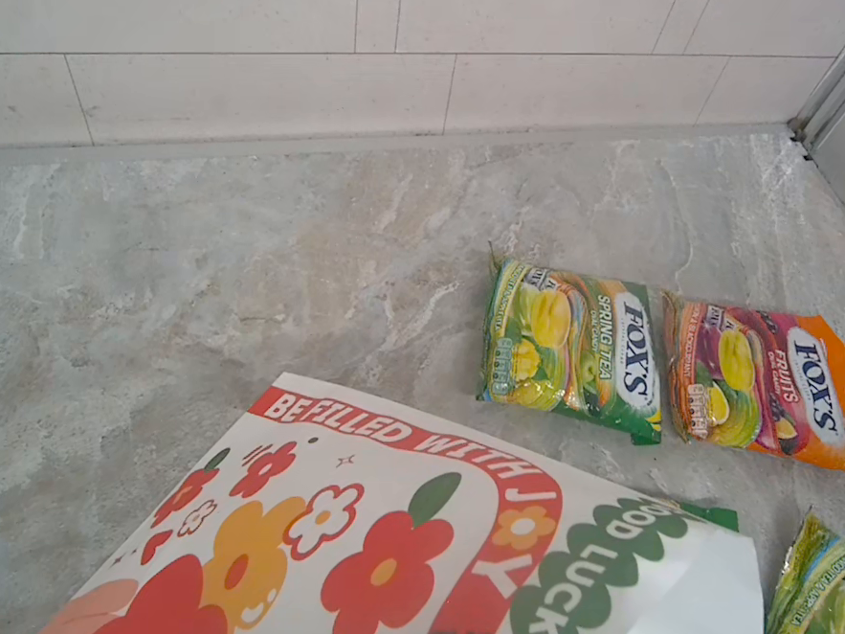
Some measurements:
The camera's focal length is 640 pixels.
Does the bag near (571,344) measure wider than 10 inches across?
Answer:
Nope.
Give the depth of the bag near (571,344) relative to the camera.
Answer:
48.8 centimetres.
